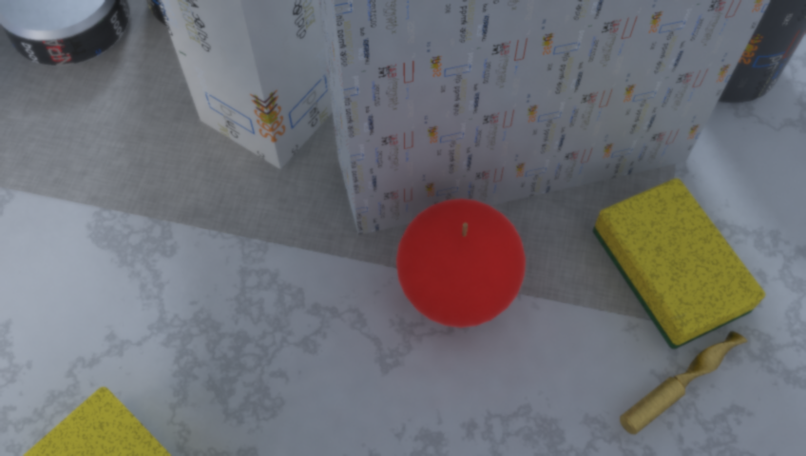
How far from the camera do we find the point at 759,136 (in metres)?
0.557

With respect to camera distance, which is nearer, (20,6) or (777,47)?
(777,47)

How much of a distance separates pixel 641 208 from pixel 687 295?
2.35 inches

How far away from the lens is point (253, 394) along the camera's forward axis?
1.549 ft

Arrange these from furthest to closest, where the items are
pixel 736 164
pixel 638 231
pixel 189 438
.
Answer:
pixel 736 164, pixel 638 231, pixel 189 438

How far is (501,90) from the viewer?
0.427 m

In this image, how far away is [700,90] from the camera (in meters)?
0.475

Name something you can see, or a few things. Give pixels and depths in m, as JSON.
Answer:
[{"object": "sponge", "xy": [677, 262], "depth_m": 0.483}]

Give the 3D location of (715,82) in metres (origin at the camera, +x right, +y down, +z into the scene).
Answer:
(0.175, -0.082, 0.471)

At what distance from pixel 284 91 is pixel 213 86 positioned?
0.047 metres

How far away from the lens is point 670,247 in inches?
19.20

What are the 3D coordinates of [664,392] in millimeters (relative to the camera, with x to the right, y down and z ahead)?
(143, 90, 459)

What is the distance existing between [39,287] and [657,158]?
388 mm

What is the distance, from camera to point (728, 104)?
22.44 inches

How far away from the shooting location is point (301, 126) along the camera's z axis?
1.764 ft

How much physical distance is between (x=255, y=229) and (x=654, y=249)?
9.45 inches

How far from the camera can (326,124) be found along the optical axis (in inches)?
22.10

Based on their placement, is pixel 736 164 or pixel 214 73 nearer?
pixel 214 73
